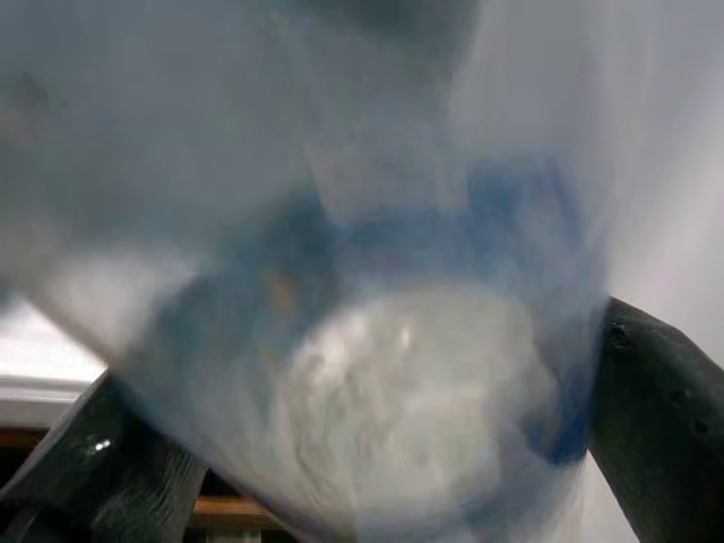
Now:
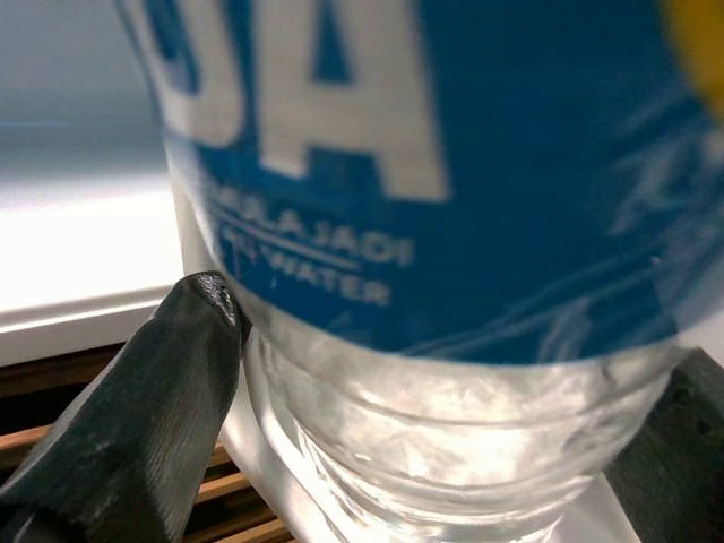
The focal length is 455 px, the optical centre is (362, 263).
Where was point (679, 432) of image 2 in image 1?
on the gripper
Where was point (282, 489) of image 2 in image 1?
out of view
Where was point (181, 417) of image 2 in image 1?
on the gripper
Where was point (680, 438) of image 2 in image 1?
on the gripper
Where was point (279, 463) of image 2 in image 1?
out of view
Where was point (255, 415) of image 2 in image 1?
out of view
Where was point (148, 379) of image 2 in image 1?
on the gripper
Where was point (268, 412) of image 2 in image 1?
out of view
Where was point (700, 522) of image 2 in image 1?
on the gripper
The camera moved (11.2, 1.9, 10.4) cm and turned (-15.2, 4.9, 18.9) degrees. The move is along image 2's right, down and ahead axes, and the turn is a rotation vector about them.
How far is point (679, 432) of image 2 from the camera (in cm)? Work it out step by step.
In image 1: it moves with the camera, so can't triangulate
Depth ~ 6.9 cm
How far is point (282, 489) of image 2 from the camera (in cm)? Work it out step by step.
In image 1: out of view, so can't triangulate
Depth ~ 11.7 cm
